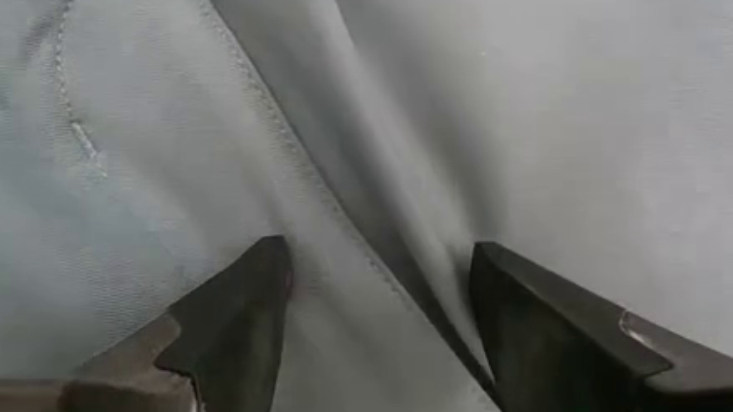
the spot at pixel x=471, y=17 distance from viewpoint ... 11 cm
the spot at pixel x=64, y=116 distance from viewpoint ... 10 cm
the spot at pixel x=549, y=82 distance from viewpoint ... 11 cm
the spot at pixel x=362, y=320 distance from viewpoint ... 11 cm
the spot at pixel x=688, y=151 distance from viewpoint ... 12 cm
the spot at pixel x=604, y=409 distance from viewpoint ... 7 cm
